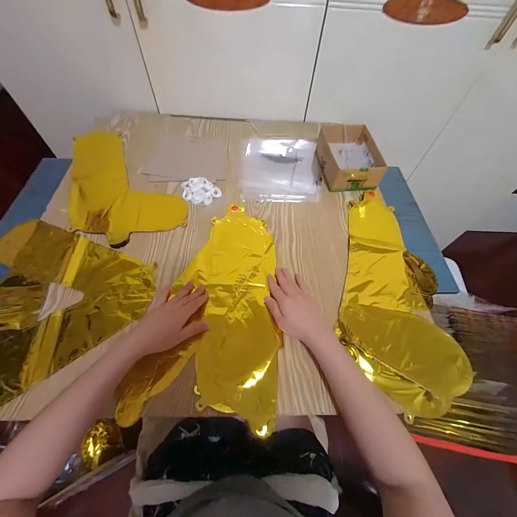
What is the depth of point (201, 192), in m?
0.568
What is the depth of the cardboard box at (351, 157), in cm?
63.4
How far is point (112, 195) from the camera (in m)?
0.580
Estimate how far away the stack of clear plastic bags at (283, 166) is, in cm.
66.0
